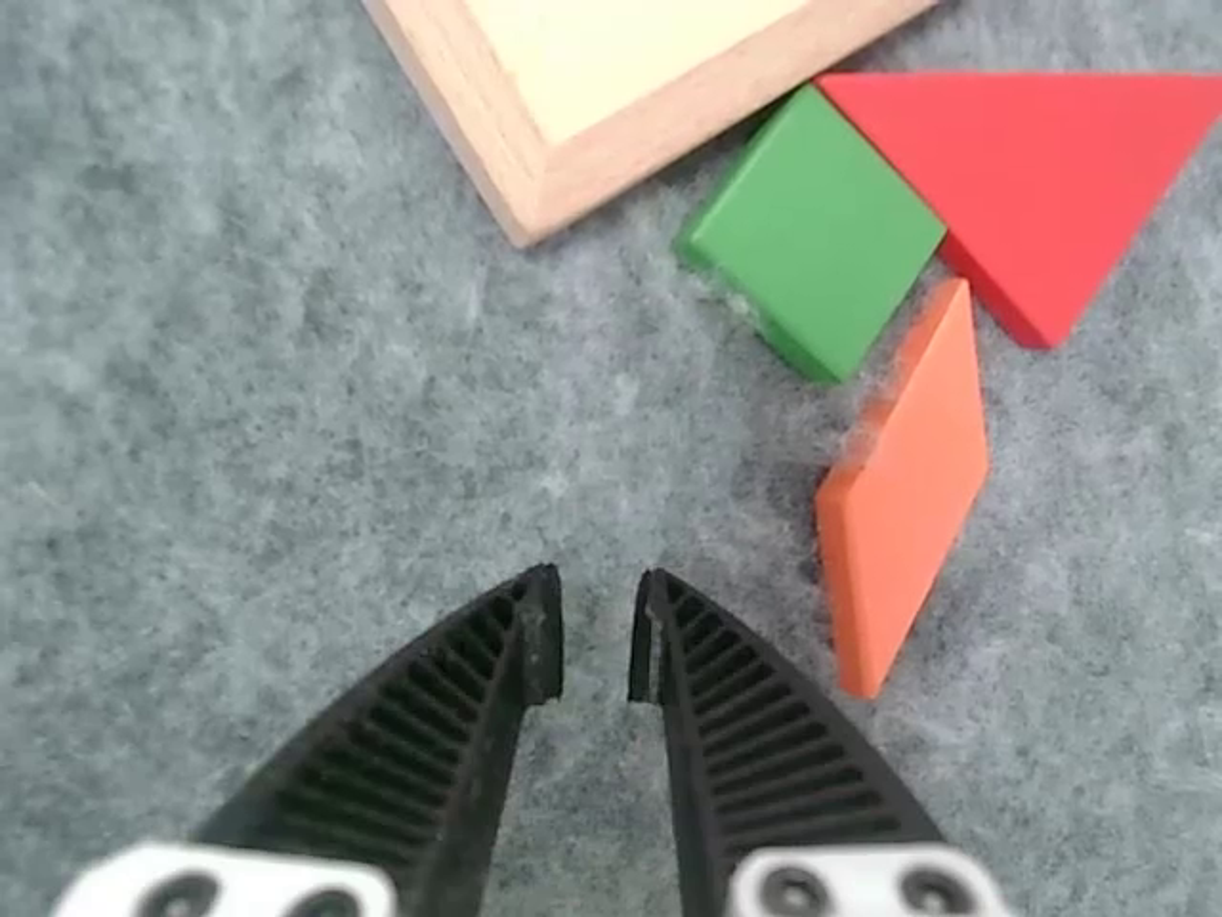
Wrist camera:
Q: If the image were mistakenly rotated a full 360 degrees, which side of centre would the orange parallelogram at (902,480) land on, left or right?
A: right
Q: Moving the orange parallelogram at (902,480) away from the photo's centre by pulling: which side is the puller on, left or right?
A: right
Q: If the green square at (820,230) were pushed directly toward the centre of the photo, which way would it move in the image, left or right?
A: left
